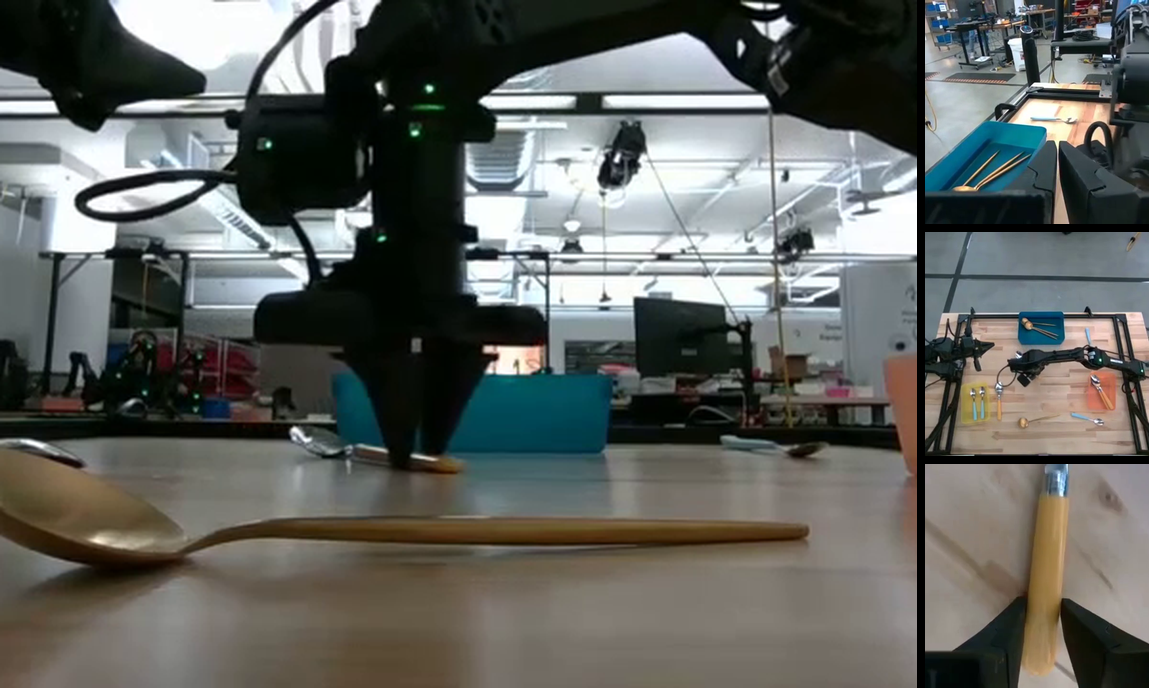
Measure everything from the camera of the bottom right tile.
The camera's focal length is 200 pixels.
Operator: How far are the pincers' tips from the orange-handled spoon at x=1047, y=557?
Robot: 0.030 metres
